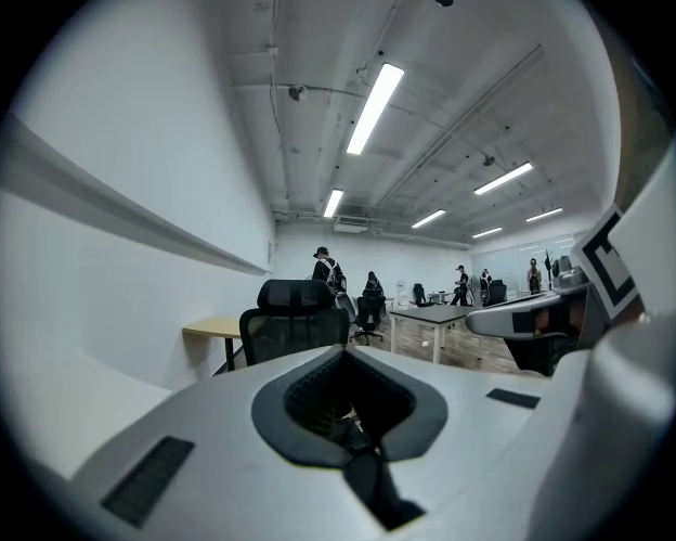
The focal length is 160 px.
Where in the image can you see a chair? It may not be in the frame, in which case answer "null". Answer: (294, 316)
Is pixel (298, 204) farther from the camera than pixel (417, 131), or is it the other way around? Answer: pixel (298, 204)
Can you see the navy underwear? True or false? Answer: false
